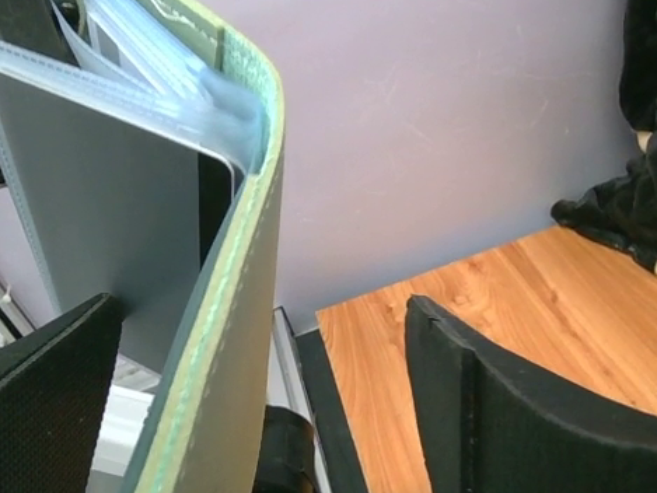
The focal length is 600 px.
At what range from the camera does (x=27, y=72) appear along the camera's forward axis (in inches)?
4.25

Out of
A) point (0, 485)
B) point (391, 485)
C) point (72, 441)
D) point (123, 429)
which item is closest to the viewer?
point (0, 485)

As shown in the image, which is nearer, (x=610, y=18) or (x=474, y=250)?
(x=610, y=18)

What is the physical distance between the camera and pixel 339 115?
66.1 centimetres

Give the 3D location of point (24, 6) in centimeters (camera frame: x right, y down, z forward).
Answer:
(-7.8, -6.1, 14.6)

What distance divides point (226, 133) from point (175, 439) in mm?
51

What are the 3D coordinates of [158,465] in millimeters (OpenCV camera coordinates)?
(-21, 27, 74)

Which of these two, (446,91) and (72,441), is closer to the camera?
(72,441)

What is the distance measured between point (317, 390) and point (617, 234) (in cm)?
38.2

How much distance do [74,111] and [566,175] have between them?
74.3cm

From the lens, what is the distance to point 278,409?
472mm

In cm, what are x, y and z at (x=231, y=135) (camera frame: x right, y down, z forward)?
(-1.7, -1.9, 10.1)

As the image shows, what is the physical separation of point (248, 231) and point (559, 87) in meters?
0.69

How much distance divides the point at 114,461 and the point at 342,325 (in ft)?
1.21

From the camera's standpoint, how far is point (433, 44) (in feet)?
2.11

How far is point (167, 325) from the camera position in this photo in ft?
0.47

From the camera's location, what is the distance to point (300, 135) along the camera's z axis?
2.176 ft

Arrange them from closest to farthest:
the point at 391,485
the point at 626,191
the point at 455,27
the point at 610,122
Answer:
the point at 391,485
the point at 455,27
the point at 626,191
the point at 610,122

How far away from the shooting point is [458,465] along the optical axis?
10.3cm

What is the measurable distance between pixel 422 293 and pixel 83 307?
634mm

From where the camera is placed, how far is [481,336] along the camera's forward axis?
4.63 inches

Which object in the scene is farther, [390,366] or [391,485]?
[390,366]

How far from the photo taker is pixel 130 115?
0.341ft
